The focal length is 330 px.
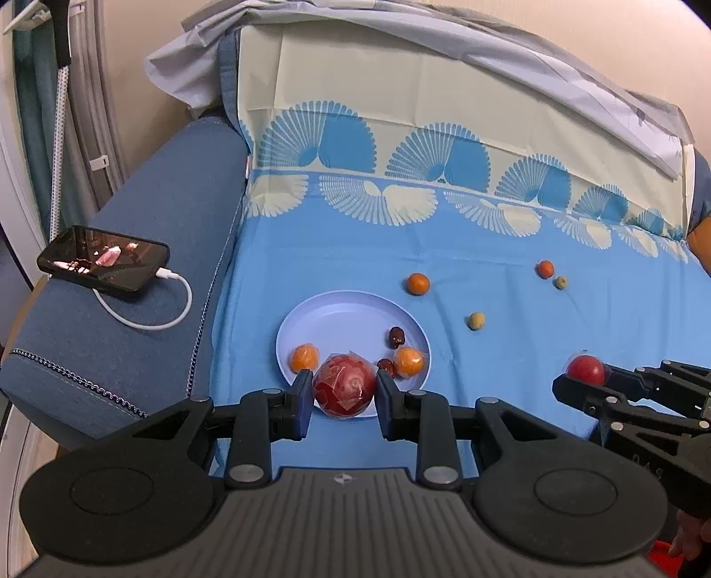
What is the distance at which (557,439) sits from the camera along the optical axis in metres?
0.07

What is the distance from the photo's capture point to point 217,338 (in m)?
0.42

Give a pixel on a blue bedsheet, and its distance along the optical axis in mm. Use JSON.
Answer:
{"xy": [510, 248], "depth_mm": 654}

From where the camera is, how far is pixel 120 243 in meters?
0.30

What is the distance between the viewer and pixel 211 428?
0.09 m

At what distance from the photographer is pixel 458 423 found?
9.4cm

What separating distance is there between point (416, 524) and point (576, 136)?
3.355 ft

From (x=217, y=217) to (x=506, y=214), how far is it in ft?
2.20

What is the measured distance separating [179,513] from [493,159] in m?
0.89

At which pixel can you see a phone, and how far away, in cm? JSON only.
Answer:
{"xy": [102, 259], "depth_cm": 27.4}

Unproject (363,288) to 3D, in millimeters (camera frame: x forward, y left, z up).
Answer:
(538, -29, 13)

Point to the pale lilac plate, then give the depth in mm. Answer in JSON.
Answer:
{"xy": [342, 311], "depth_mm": 483}

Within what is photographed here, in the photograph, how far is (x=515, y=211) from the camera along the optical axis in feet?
2.52

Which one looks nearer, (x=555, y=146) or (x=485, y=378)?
(x=485, y=378)

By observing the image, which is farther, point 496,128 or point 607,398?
point 496,128

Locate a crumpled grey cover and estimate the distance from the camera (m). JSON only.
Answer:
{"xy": [444, 40], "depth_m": 0.537}

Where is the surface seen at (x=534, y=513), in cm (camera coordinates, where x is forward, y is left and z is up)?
(4.3, -3.4, -3.9)

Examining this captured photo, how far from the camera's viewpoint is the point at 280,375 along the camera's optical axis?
40.0 cm

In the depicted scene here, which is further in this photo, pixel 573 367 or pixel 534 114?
pixel 534 114

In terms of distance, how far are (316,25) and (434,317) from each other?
646mm

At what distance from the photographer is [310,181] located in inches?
28.28

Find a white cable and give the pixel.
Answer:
(149, 327)

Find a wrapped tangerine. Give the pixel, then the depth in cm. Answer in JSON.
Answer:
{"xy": [305, 357], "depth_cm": 39.4}
